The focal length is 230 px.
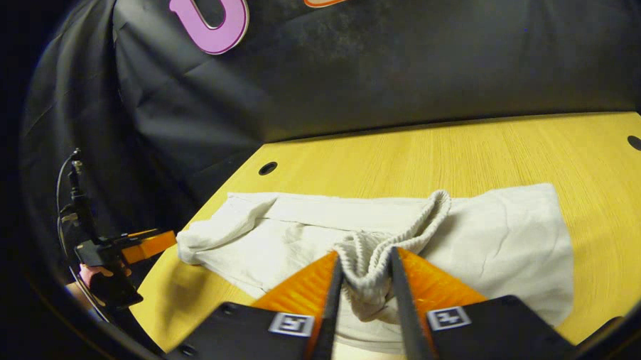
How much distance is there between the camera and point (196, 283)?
315 millimetres

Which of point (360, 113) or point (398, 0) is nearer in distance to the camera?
point (398, 0)

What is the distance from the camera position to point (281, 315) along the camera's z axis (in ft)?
0.240

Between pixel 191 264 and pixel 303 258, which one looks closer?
pixel 303 258

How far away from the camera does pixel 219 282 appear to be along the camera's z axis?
30.4cm

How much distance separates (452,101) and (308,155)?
33.6 cm

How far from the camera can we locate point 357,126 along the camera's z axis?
0.473 m

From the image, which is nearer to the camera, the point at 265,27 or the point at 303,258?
the point at 303,258

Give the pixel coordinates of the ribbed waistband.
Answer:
[374,252]

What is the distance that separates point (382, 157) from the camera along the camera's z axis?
0.400 metres

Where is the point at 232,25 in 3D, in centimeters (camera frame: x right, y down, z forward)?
(-20.7, -35.1, 34.4)

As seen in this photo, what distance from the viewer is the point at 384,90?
0.381 metres

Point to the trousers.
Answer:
(502, 238)

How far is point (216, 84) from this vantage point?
0.493 meters

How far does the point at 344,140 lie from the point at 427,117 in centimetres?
19.4

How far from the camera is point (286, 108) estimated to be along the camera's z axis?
499 mm

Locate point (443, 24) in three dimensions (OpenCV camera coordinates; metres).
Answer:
(0.185, -0.283, 0.243)

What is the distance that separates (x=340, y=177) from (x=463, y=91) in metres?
0.290

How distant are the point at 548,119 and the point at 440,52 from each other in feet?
0.913
